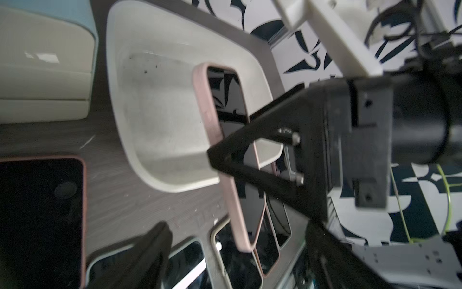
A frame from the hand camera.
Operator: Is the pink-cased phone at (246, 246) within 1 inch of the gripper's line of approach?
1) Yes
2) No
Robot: 2) No
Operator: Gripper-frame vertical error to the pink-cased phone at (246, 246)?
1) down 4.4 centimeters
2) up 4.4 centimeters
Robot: 1) down 4.4 centimeters
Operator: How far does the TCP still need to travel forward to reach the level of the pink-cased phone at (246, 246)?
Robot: 1.9 centimeters
